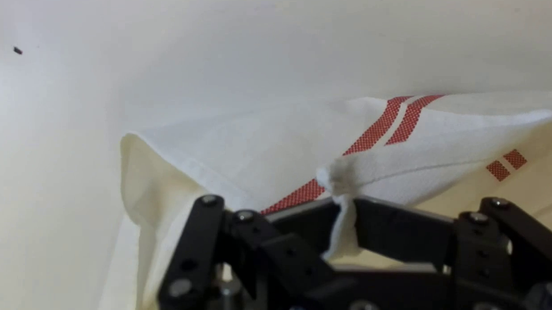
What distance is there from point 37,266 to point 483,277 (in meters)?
0.430

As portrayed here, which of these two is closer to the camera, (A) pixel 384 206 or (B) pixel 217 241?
(B) pixel 217 241

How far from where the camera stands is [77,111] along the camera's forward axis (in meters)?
0.294

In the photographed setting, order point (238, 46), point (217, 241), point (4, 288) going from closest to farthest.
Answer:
point (217, 241), point (238, 46), point (4, 288)

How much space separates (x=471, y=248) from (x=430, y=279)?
0.079ft

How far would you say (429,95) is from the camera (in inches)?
9.92

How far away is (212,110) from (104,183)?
0.135 meters

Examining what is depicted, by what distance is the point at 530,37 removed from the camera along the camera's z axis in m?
0.236

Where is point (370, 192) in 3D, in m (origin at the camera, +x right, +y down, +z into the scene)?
(0.050, 0.019, 0.172)

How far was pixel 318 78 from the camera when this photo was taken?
0.862 feet

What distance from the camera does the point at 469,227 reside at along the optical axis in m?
0.112

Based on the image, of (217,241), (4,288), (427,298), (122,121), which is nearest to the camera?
(427,298)

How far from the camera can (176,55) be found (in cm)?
26.8

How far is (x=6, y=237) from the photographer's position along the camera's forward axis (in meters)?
0.352

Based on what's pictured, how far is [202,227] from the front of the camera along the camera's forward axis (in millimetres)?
113

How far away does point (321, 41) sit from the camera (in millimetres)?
252

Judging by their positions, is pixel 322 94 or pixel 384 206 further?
pixel 322 94

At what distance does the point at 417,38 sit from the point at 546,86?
0.103 m

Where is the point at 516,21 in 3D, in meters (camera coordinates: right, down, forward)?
(0.171, -0.095, 0.234)

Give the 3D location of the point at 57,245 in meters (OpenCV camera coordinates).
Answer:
(-0.233, 0.097, 0.350)

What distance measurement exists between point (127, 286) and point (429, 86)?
1.189 feet

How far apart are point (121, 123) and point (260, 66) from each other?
0.447ft
